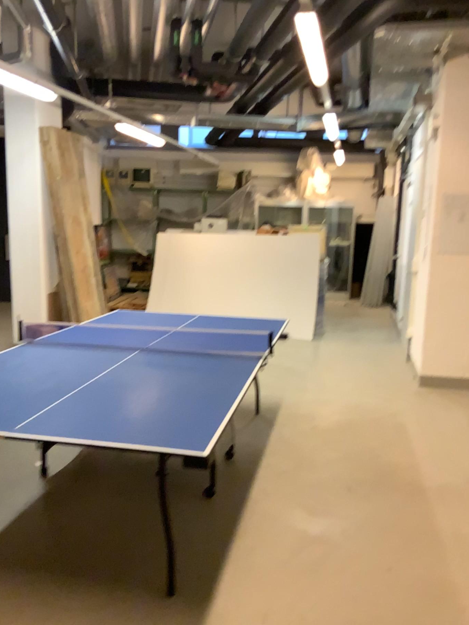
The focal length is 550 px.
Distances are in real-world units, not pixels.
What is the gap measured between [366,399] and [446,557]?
2335 millimetres

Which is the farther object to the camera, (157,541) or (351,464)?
(351,464)

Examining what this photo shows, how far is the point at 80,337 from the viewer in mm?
3279

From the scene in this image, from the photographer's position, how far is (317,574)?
2.42 metres

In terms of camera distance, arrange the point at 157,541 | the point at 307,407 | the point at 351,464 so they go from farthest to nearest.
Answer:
the point at 307,407 → the point at 351,464 → the point at 157,541

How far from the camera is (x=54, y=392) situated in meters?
2.50

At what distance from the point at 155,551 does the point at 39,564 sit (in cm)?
52

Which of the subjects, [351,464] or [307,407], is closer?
[351,464]

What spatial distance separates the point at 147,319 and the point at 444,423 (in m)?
2.53

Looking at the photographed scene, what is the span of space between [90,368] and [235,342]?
817mm

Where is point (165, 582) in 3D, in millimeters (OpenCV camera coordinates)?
(-294, 1153, 2337)

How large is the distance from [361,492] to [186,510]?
1029mm

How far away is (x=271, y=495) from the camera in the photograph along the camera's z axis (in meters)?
3.12

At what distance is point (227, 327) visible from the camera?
3.38m

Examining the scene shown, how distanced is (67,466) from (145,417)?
1482mm

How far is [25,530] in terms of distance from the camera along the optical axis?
271 cm

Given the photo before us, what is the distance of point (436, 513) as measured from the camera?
2997mm

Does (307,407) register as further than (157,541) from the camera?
Yes

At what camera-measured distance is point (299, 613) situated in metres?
2.18

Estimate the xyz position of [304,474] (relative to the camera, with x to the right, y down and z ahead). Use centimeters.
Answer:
(44, 101, 340)

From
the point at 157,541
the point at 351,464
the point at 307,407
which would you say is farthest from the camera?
the point at 307,407

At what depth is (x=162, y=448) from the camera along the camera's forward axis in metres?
1.98

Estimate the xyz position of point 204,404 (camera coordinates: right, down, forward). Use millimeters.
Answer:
(-130, 398, 2357)
